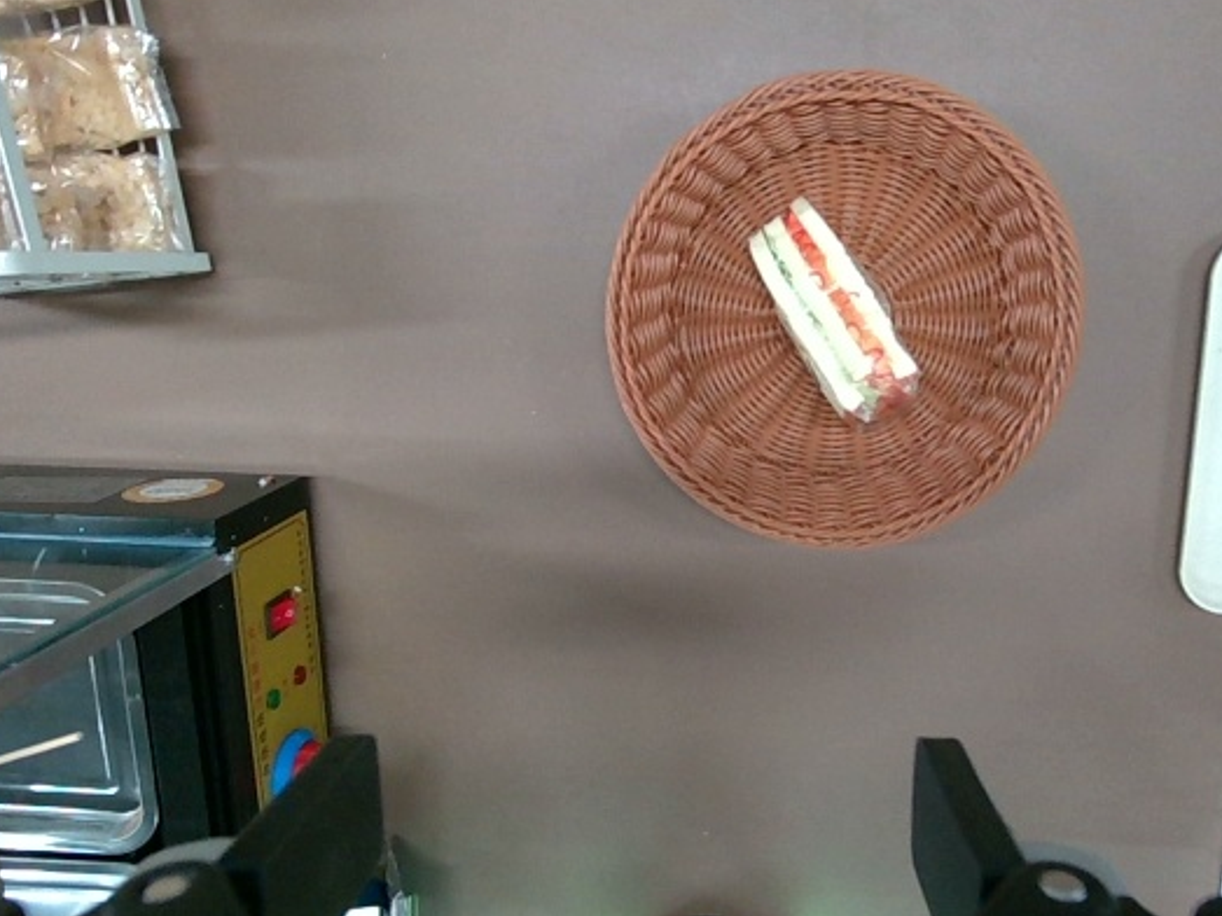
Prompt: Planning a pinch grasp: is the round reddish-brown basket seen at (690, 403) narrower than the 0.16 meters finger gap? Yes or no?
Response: no

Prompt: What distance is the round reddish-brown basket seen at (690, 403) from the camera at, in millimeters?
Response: That's 620 millimeters.

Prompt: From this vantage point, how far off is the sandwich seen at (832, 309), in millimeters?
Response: Roughly 521 millimeters from the viewpoint.

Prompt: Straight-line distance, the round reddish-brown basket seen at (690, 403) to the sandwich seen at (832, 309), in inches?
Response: Roughly 5.5 inches.

